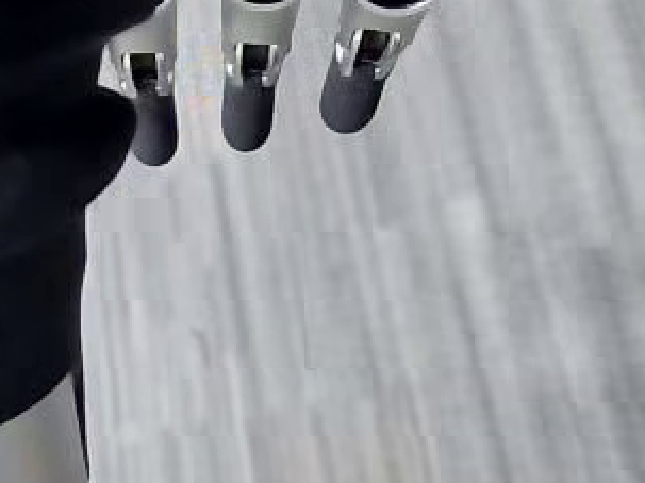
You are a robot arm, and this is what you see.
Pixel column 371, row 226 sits 0.943 metres from the camera.
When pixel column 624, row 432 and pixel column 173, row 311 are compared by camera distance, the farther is pixel column 173, row 311.
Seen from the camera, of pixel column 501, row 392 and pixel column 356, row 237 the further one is pixel column 356, row 237.
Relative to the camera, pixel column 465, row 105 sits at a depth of 0.835 metres.
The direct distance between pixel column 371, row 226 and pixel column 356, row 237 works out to 0.033 metres.
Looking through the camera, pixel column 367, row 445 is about 0.934 metres away.
